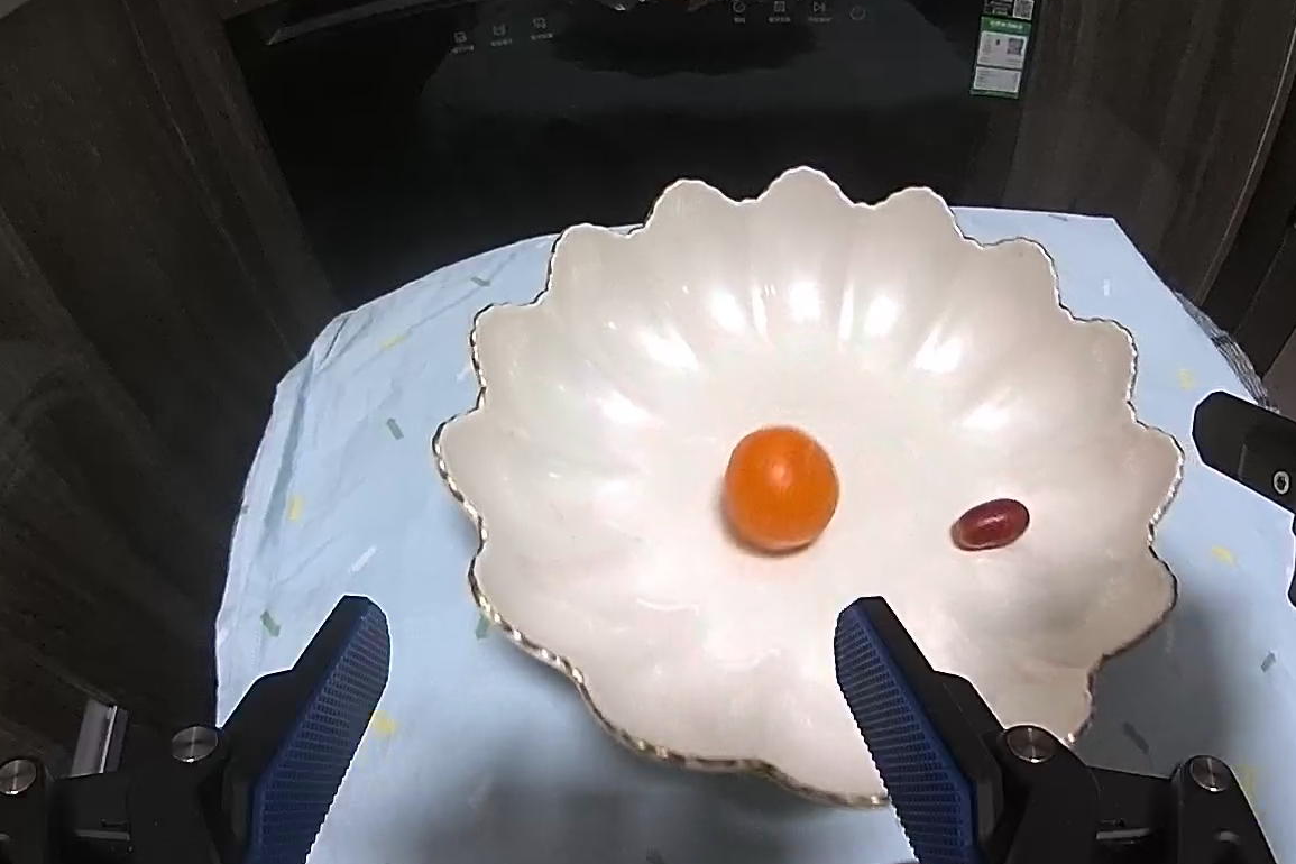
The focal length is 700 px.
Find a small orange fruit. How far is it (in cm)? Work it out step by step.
Pixel: (780, 488)
Edges: (779, 426), (779, 554)
Size in the image = 554 - 426 = 128 px
Actual size: about 4.9 cm
Distance from the camera = focal length * actual size / size in the image = 700 * 4.9 / 128 = 26.8 cm
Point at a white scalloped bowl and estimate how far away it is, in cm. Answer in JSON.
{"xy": [844, 357], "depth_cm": 32.3}
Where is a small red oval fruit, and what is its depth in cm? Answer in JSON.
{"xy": [990, 524], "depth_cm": 24.4}
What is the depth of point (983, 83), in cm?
41.9
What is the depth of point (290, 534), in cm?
29.2
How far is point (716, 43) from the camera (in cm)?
41.5
